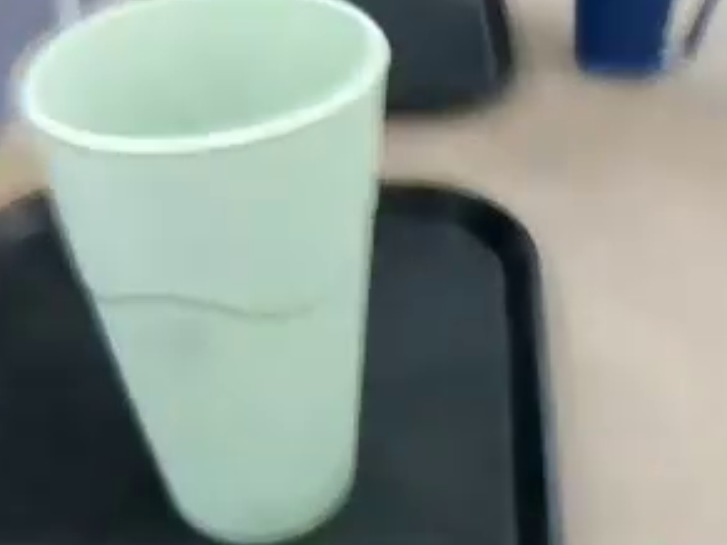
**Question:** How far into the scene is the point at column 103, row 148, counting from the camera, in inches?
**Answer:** about 7.1 in

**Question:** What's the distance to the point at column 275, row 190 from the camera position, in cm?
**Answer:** about 19.2 cm

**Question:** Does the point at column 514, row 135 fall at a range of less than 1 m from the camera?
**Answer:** yes

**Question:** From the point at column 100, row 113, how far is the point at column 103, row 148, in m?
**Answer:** about 0.055 m

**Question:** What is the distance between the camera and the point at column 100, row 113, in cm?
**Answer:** about 22.9 cm

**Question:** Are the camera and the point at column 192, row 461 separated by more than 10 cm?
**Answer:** yes

